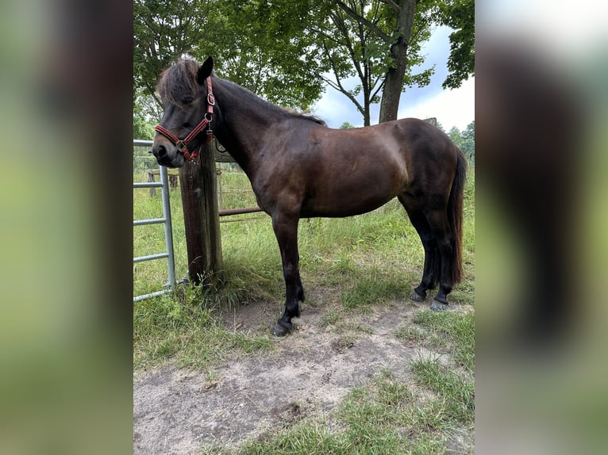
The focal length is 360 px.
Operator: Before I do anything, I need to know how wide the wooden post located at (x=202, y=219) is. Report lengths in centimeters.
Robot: 22.4
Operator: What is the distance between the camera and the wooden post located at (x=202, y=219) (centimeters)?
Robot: 241.5
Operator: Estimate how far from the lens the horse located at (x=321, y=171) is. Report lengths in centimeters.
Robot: 230.2
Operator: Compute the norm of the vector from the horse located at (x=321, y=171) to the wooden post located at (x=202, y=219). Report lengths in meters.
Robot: 0.852
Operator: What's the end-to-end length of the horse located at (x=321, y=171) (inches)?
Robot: 82.9
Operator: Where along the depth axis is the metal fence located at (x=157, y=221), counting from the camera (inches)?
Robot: 93.1
